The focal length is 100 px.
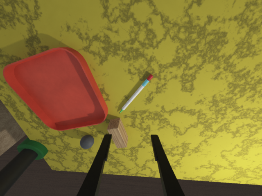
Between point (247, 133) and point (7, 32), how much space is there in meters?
0.608

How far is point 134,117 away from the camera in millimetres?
267

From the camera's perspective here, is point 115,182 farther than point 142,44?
Yes

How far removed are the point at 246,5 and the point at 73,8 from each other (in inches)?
10.61

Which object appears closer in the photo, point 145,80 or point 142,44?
point 142,44

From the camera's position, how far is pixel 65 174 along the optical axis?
199.6cm

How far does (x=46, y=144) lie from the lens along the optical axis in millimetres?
351

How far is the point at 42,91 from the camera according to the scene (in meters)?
0.240

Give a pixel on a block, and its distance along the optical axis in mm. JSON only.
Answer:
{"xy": [118, 133], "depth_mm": 245}

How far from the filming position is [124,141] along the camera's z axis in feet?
0.865

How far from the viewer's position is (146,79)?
0.207m

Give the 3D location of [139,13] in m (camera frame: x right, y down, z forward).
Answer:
(0.014, -0.138, 0.160)

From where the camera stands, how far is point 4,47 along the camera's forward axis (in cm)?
19.8

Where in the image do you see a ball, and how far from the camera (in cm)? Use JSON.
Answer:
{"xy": [86, 141], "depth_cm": 28.1}

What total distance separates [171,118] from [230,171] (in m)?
0.369

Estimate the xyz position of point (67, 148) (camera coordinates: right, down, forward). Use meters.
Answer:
(-0.230, 0.181, 0.354)

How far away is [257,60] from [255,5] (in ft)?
0.303

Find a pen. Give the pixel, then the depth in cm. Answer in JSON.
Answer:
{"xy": [137, 92], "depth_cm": 22.2}

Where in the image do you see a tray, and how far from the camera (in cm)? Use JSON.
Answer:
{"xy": [58, 88], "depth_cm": 23.3}

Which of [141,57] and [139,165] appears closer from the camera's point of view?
[141,57]

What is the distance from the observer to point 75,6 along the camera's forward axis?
0.160 metres
